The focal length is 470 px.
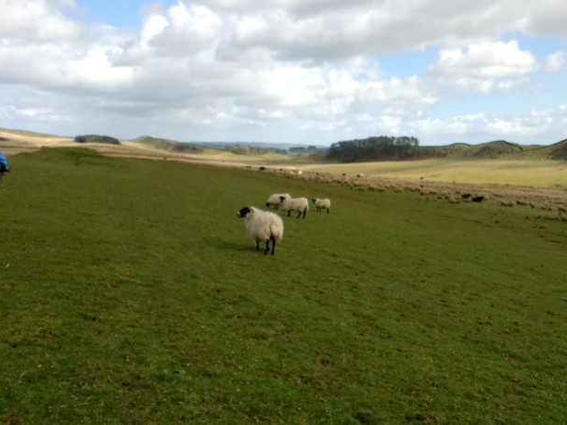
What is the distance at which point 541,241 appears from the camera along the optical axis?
27687mm

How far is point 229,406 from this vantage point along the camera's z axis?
6.18m

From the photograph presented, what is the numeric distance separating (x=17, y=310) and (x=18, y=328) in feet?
2.77

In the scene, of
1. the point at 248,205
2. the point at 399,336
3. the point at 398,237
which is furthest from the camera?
the point at 248,205

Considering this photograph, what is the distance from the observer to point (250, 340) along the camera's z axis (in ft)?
27.8

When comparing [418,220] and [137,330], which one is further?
[418,220]

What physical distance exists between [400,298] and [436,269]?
16.5 ft

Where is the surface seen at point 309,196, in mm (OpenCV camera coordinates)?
(2261, -1391, 40688)

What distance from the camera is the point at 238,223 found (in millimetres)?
22603

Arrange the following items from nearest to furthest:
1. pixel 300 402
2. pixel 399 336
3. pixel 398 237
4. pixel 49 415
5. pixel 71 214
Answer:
pixel 49 415 → pixel 300 402 → pixel 399 336 → pixel 71 214 → pixel 398 237

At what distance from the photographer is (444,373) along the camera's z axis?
827 cm

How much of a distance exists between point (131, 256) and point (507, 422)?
394 inches

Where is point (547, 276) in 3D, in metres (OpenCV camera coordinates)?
(10.57, 2.54, 18.42)

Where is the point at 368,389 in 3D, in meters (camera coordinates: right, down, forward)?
(1.33, 2.74, 7.29)

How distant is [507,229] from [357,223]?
1199 cm

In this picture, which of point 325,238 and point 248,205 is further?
point 248,205

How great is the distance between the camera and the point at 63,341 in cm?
731

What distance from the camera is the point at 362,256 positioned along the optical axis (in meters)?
18.2

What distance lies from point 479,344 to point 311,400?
520 cm

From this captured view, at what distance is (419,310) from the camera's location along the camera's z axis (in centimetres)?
1208

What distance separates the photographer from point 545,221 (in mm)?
36151

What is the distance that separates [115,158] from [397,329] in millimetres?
38670

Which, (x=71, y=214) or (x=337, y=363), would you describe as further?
(x=71, y=214)
